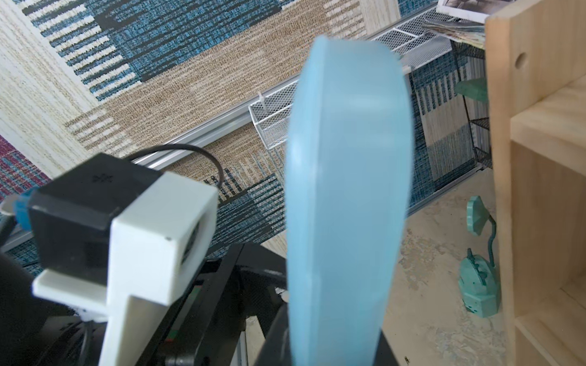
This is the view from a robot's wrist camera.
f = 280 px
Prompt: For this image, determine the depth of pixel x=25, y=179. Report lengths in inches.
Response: 20.2 in, roughly.

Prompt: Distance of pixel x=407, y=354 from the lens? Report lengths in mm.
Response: Depth: 472 mm.

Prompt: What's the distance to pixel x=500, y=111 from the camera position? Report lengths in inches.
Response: Roughly 5.7 in from the viewpoint.

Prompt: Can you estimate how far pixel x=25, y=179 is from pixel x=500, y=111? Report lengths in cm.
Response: Somewhere around 66.2 cm.

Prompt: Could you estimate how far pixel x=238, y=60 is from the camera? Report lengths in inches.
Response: Around 19.3 in.

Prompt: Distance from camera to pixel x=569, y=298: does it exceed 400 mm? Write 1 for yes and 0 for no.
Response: 0

